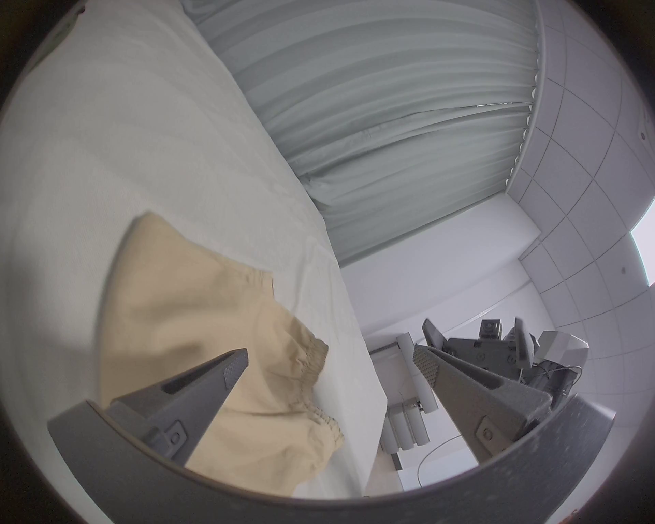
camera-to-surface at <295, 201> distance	761 mm
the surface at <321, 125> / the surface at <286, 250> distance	956 mm
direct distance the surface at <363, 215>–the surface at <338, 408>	1517 mm
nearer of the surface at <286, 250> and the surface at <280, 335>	The surface at <280, 335>
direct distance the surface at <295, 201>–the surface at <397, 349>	2226 mm
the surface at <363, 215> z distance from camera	1589 mm
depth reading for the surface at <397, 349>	2103 mm
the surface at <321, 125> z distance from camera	922 mm
